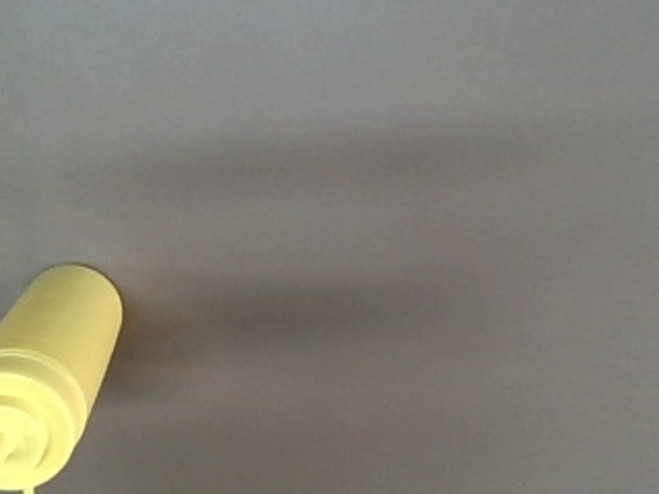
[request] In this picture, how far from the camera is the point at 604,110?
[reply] The picture puts the point at 604,110 at a depth of 50.4 cm.
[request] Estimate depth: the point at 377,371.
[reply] The point at 377,371 is at a depth of 53.9 cm.
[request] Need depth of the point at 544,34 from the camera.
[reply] Relative to the camera, the point at 544,34 sits at a depth of 48.8 cm.
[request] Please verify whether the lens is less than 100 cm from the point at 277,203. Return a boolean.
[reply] true
